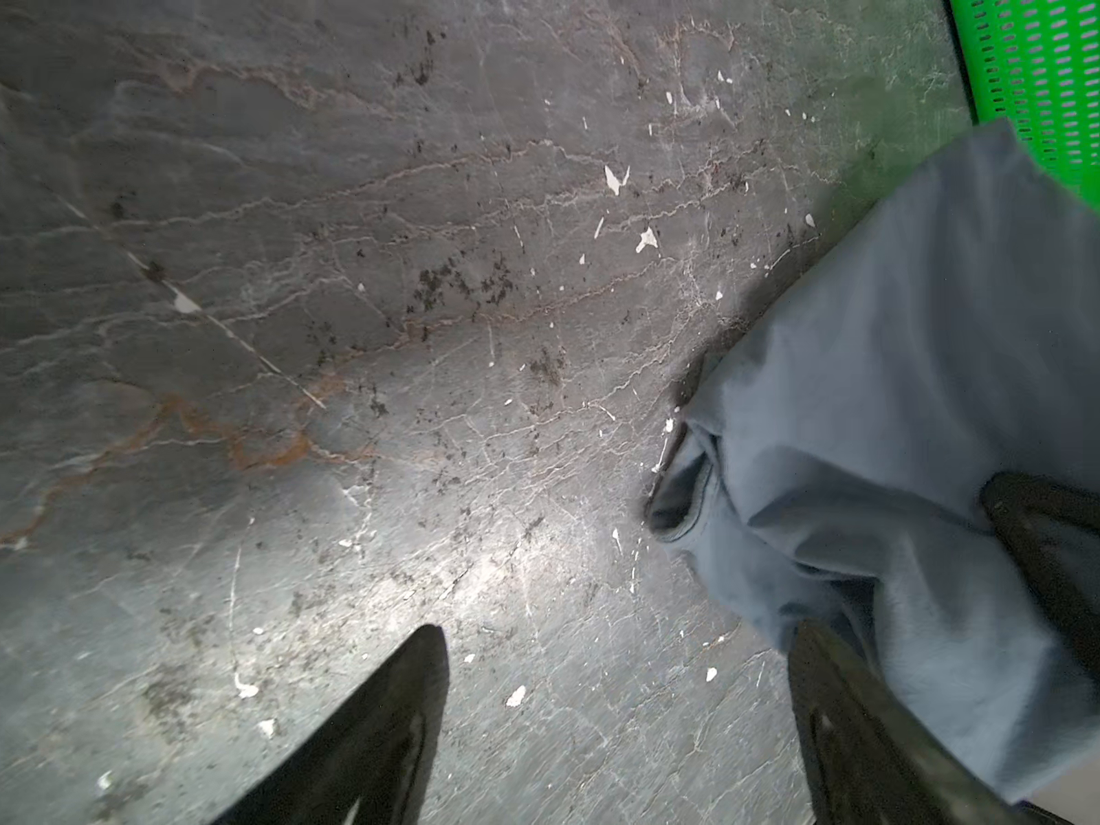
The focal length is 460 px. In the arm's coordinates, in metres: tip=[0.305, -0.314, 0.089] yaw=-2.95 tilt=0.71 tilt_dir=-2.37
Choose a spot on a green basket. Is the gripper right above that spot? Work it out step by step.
Green basket: pixel (1099, 73)
Where the gripper would land: (482, 538)
Gap right in the image ~ 0.349 m
Gap up in the image ~ 0.208 m
Image right, in the arm's axes = (cos(yaw), sin(yaw)) = (cos(-2.95), sin(-2.95)) = (-0.982, -0.190)
Image up, in the arm's axes = (-sin(yaw), cos(yaw)) = (0.190, -0.982)
Move = gap right * image right + gap up * image up = 0.349 * (-0.982, -0.190) + 0.208 * (0.190, -0.982) = (-0.303, -0.271) m
Target = tip + move = (0.305, -0.314) + (-0.303, -0.271) = (0.002, -0.585) m
Distance to move = sqrt((-0.303)**2 + (-0.271)**2) = 0.407 m
Lined up (within 0.02 m)? 0.407 >= 0.02, so no
